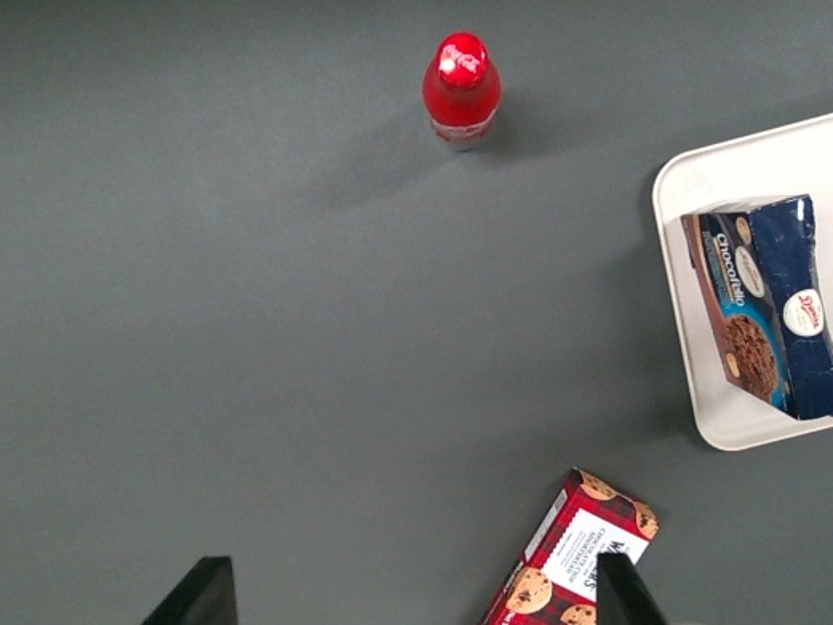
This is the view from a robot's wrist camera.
Prompt: The cookie box at (777, 301): how do the jaws need to move on all three axes to get there? Answer in a sentence.
Response: For the jaws to reach the cookie box at (777, 301), they need to travel 22.3 centimetres to the right, 4.8 centimetres up and 24.8 centimetres forward.

